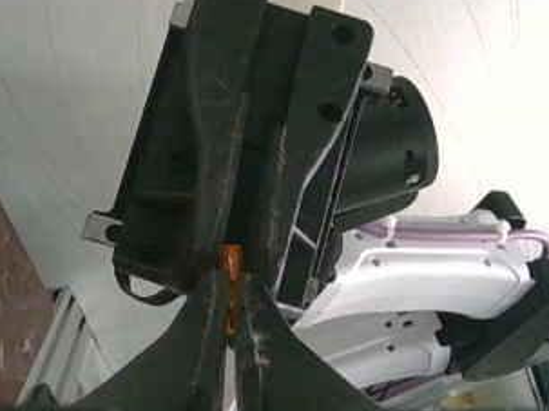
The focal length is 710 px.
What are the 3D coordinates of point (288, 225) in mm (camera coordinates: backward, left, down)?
(-167, -3, 5)

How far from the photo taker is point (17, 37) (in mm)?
732

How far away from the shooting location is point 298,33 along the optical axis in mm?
228

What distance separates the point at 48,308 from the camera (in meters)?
0.730

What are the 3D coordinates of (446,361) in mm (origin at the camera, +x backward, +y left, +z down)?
(-516, -122, 111)

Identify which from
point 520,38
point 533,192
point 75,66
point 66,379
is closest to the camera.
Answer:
point 66,379

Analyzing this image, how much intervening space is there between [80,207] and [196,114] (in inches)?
25.29

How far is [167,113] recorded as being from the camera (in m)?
0.226

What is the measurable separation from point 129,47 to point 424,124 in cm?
51.5

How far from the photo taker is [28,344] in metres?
0.647

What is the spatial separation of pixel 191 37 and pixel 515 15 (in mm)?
690

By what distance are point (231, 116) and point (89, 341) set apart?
0.681 meters

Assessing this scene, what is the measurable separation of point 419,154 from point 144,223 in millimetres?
144

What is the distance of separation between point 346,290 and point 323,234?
16.6 cm

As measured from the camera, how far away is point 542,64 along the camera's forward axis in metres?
0.842

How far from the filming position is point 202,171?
0.175m

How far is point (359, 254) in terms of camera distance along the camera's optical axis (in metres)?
0.392

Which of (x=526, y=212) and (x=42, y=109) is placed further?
(x=526, y=212)

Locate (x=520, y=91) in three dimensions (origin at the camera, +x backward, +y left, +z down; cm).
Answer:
(-84.8, -28.8, -13.5)

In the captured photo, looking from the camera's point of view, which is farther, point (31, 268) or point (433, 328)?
point (31, 268)

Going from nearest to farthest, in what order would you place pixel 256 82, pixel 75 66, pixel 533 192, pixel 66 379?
pixel 256 82, pixel 66 379, pixel 75 66, pixel 533 192

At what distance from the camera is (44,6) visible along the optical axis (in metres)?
0.729

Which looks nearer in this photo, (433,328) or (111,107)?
(433,328)
